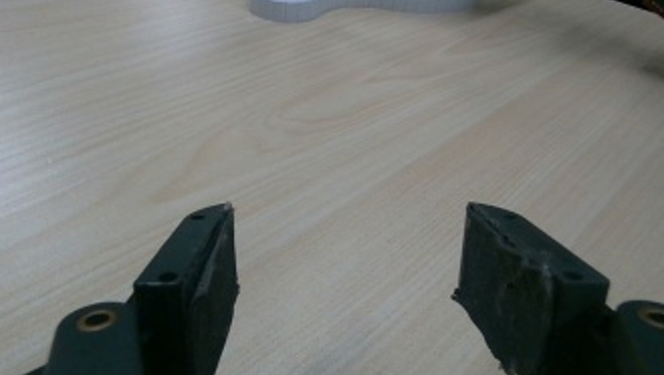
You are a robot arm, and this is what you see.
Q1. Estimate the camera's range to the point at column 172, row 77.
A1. 26.2 centimeters

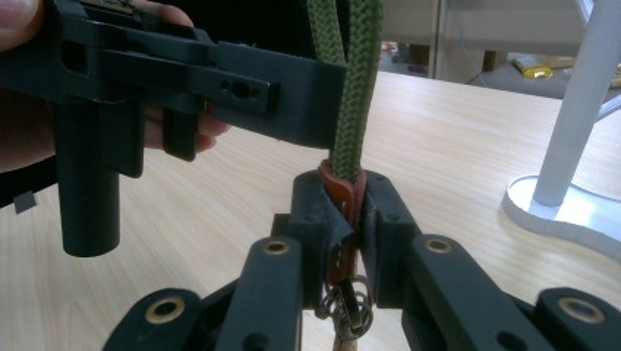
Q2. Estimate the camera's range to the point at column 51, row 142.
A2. 16.2 centimeters

